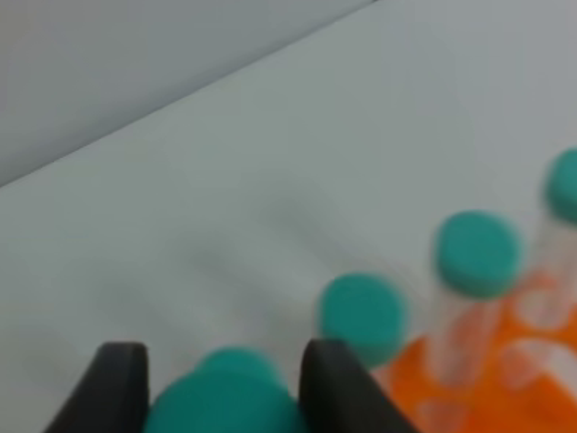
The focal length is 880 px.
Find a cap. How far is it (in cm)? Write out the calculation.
Position in the image: (478, 247)
Edges: (478, 211), (478, 297)
Apparent span = 297 - 211 = 86 px
Physical span ≈ 2.3 cm
Distance from the camera = focal length × physical span / apparent span = 880 × 2.3 / 86 = 23.5 cm
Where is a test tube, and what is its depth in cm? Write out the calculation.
Position in the image: (361, 309)
Edges: (327, 285), (402, 346)
Apparent span = √((402 - 327)² + (346 - 285)²) = 97 px
Physical span ≈ 2.3 cm
Distance from the camera = focal length × physical span / apparent span = 880 × 2.3 / 97 = 20.9 cm
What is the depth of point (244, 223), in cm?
37.5
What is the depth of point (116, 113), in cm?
43.1
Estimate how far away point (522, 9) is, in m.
0.462
